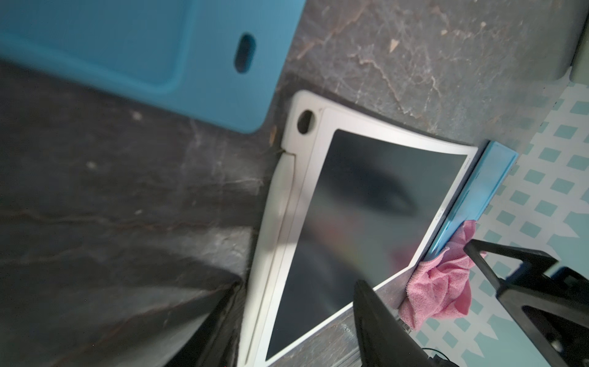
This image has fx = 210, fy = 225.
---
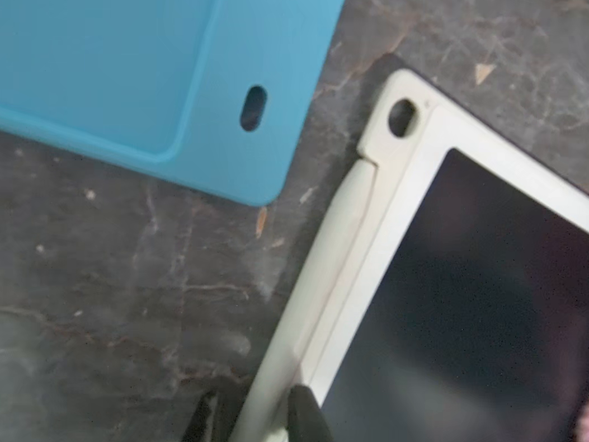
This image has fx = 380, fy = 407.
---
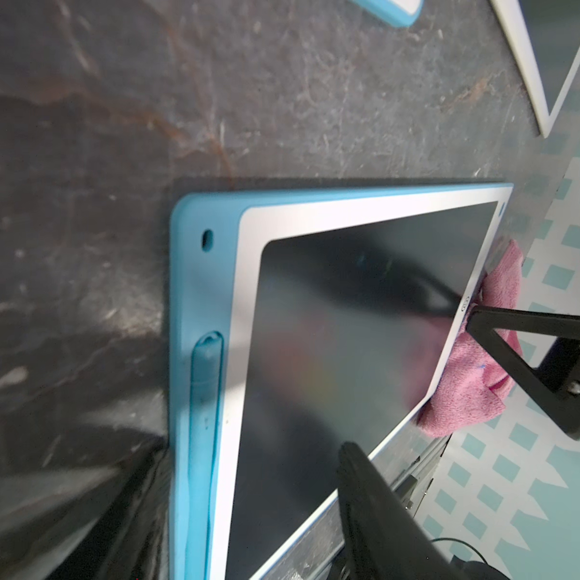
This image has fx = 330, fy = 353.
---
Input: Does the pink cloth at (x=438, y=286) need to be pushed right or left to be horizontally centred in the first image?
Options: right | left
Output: left
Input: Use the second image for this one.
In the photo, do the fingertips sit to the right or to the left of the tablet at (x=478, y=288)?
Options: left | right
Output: left
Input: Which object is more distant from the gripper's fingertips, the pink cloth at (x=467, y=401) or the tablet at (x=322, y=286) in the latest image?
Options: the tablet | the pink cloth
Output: the pink cloth
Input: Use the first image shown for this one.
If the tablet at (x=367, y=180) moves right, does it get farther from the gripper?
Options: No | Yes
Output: Yes
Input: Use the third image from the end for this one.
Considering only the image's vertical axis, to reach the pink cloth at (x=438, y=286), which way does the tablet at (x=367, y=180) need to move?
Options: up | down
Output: down
